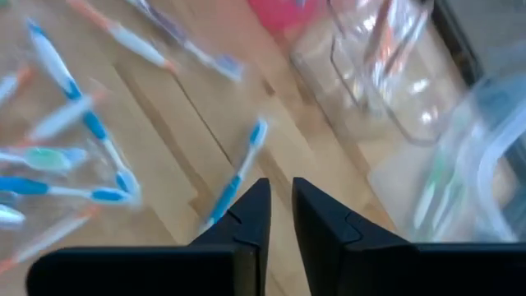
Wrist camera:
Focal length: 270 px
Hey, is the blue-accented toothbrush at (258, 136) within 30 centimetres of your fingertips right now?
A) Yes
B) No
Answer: A) Yes
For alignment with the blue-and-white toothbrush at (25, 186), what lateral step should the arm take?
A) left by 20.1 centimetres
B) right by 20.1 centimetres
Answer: A) left by 20.1 centimetres
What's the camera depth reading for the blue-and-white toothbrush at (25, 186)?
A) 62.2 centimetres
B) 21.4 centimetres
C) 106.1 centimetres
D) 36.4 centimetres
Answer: B) 21.4 centimetres
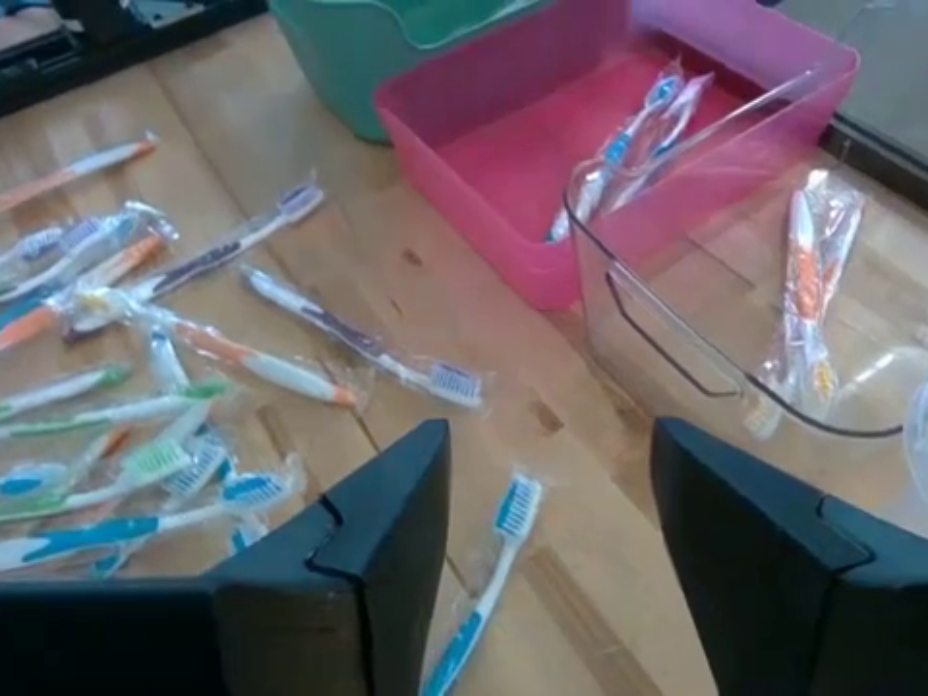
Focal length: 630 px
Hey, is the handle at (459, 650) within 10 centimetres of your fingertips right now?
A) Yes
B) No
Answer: B) No
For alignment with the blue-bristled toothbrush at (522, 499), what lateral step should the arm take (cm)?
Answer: Left by 0.3 centimetres
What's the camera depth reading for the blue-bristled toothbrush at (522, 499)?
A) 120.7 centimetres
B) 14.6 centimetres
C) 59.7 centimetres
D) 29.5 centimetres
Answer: D) 29.5 centimetres
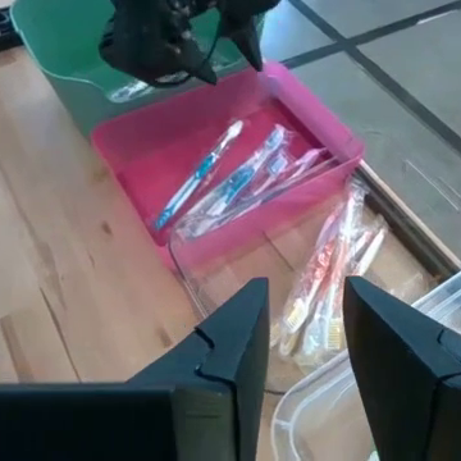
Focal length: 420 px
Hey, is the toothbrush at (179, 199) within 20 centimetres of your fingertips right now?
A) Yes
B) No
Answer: B) No
